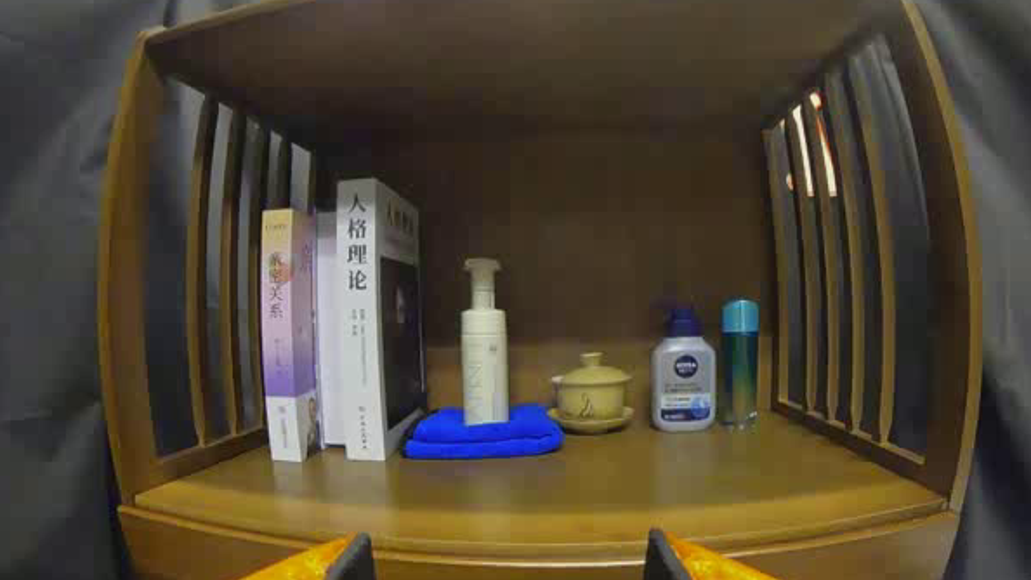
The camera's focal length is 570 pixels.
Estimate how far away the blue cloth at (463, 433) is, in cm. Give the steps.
Actual size ≈ 12.7 cm
Edges: (408, 436), (558, 429)
Size in pixels = √((558 − 408)² + (436 − 429)²) = 150 px
Depth = focal length × actual size ÷ size in pixels = 570 × 12.7 ÷ 150 = 48.3 cm
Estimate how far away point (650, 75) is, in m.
0.468
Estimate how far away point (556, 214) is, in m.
0.636
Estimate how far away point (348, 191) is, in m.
0.462
